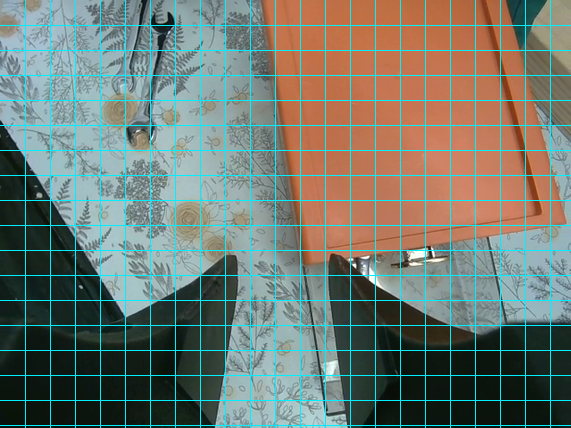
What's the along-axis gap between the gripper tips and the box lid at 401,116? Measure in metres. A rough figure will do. ~0.11 m
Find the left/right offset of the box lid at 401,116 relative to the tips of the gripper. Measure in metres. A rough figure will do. 0.08 m right
